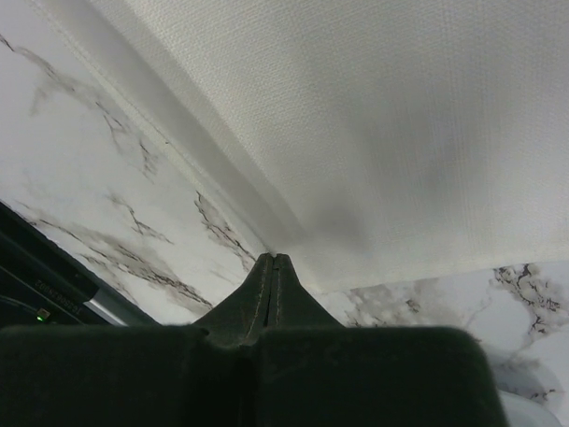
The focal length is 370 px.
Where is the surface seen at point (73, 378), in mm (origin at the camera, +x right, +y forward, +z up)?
(-18, 31, -14)

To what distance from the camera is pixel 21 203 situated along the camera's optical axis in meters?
0.179

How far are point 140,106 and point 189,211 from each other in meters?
0.049

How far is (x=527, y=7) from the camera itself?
3.51 inches

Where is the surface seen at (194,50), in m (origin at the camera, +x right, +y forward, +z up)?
(-0.027, 0.112, 0.050)

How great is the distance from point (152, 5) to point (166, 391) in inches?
4.30

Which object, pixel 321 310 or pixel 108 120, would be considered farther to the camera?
pixel 108 120

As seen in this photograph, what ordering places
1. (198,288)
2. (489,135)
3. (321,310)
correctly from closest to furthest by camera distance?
1. (321,310)
2. (489,135)
3. (198,288)

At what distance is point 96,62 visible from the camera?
121 millimetres

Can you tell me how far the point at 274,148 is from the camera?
0.427 feet

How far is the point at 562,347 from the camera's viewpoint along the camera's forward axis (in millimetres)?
178

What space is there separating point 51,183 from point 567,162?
0.201 meters

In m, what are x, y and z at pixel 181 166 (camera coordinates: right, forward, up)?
(-0.040, 0.144, 0.018)

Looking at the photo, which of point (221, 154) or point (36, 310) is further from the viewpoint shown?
point (36, 310)

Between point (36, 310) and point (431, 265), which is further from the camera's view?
point (36, 310)

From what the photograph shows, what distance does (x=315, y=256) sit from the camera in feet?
0.538

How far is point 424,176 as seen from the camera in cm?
12.7

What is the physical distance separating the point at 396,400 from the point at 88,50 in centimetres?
13.4

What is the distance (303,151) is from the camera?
5.09 inches

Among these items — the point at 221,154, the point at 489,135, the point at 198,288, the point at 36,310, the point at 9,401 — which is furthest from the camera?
the point at 36,310

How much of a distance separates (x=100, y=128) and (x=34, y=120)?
0.028 meters

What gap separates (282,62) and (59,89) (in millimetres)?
83

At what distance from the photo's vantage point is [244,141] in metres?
0.131
